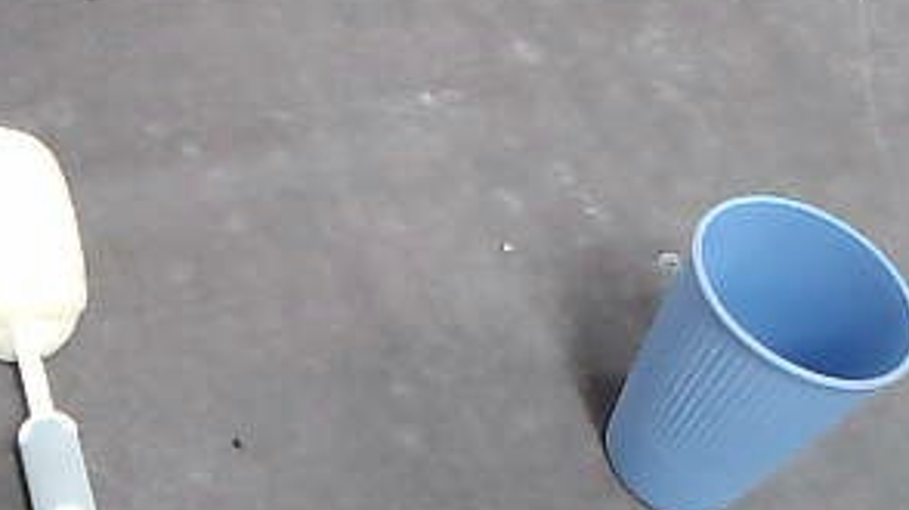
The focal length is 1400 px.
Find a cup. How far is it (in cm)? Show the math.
Location: (789, 323)
Endpoints: (607, 442), (872, 244)
Apparent span = √((872 − 607)² + (442 − 244)²) = 331 px
Physical span ≈ 11.8 cm
Depth = focal length × physical span / apparent span = 1400 × 11.8 / 331 = 49.9 cm
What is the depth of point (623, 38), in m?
0.71
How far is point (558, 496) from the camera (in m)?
0.52
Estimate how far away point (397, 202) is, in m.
0.59
